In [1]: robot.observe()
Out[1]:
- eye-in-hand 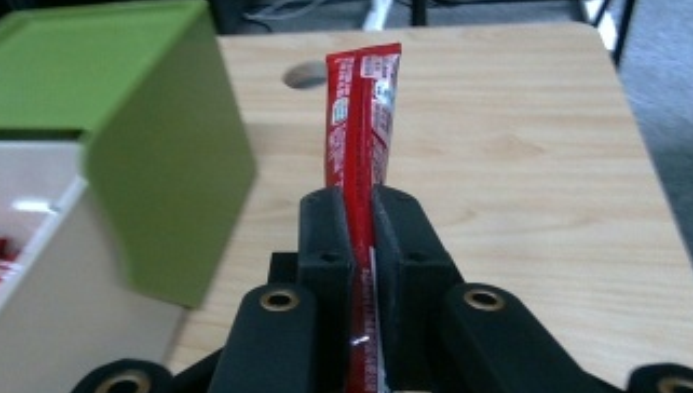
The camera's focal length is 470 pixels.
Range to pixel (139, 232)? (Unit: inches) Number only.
7.9
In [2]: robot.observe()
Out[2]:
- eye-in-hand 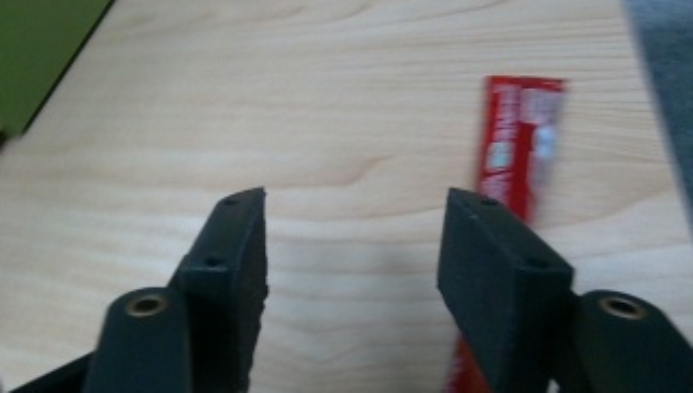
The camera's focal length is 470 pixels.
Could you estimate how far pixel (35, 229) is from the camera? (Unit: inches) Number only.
6.7
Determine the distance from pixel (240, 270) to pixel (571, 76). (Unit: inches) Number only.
6.2
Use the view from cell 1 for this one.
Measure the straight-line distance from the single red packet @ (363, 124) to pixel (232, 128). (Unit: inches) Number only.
7.0
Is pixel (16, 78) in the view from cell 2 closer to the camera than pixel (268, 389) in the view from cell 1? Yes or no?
no
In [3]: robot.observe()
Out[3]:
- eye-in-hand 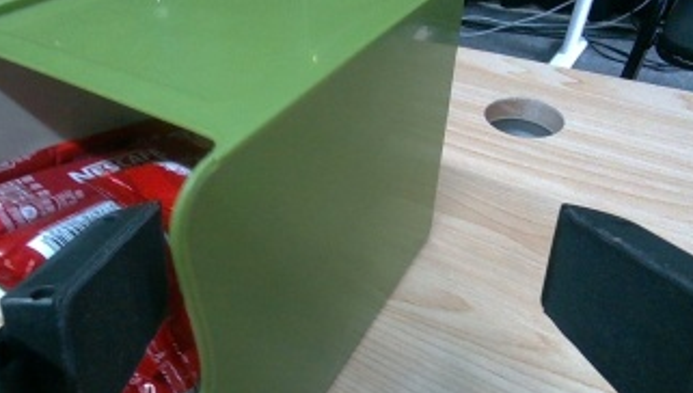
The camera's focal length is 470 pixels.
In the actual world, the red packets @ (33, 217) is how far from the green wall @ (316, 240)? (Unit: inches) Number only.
3.9
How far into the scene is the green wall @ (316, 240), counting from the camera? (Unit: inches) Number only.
4.9
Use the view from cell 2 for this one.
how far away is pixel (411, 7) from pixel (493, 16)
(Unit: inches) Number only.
1.5
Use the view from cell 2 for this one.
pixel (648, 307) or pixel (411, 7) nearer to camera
pixel (648, 307)
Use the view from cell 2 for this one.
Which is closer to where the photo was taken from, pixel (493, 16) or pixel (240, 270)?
pixel (240, 270)
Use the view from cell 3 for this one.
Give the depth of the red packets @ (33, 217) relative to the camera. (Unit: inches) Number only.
5.8
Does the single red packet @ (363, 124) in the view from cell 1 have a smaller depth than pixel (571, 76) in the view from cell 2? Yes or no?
yes
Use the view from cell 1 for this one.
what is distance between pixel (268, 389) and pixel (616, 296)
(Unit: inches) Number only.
9.5
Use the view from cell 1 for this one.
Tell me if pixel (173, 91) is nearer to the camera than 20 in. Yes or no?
yes
